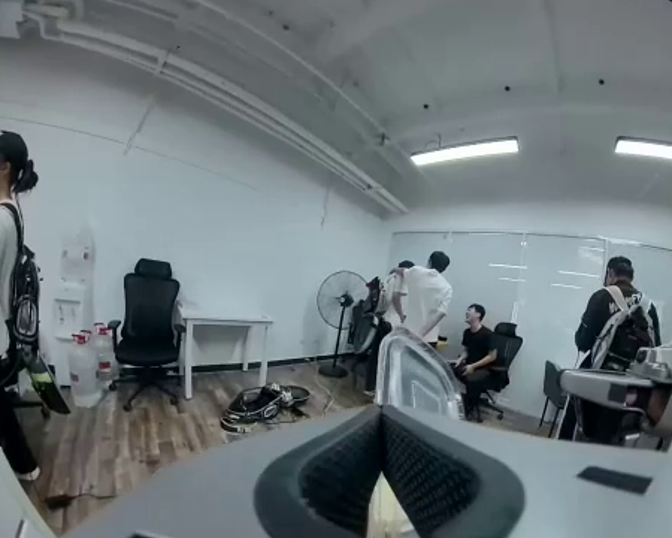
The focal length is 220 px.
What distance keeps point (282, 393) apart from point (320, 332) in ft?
5.078

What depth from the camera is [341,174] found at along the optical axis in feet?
9.843

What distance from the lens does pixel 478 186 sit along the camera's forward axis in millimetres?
3037

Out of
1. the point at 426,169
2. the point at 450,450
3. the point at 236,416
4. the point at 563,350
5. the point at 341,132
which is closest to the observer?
the point at 450,450

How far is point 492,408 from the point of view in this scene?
6.397 ft

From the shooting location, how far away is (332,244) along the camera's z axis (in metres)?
3.408

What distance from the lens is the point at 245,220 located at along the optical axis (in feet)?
8.400

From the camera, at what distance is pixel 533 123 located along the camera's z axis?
1969 millimetres

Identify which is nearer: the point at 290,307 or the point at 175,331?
the point at 175,331

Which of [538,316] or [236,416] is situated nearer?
[236,416]

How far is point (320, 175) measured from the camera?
3200mm

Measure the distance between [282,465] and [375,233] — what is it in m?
4.119

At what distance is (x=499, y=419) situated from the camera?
5.860 ft

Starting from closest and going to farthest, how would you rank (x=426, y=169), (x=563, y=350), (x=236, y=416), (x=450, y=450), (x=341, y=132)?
(x=450, y=450)
(x=236, y=416)
(x=563, y=350)
(x=341, y=132)
(x=426, y=169)

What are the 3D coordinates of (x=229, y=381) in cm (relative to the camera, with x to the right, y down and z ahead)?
(-115.9, 114.2, 213.2)

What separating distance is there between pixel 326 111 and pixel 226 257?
2249 mm

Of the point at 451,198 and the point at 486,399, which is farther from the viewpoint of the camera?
the point at 451,198

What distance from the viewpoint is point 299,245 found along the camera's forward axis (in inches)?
120.06

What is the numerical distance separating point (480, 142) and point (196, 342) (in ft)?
11.657

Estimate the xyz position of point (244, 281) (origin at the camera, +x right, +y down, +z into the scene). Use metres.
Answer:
(-1.060, 0.131, 2.573)

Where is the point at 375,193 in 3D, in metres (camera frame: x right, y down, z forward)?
(0.580, -1.166, 3.375)

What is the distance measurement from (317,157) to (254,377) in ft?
8.786

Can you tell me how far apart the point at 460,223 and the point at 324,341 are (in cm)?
281.0
